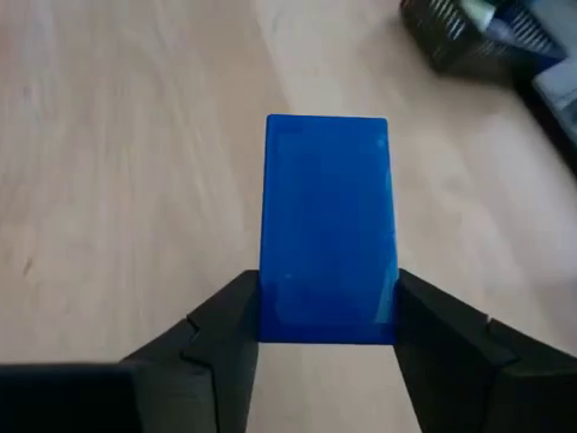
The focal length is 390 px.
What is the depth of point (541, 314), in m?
0.242
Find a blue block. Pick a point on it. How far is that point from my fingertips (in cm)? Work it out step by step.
Where the fingertips would meet: pixel (323, 284), depth ~ 10.9 cm
Blue block: pixel (328, 250), depth ~ 9.8 cm
Forward = object depth - fingertip depth = 9.8 - 10.9 = -1.1 cm
Right of the fingertips ~ 0.0 cm
Down from the fingertips ~ -1.0 cm
Total distance = sqrt(forward**2 + right**2 + down**2) = sqrt((-1.1)**2 + 0.0**2 + (-1.0)**2) = 1.5 cm
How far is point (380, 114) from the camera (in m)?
0.274
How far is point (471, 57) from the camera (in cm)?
32.2
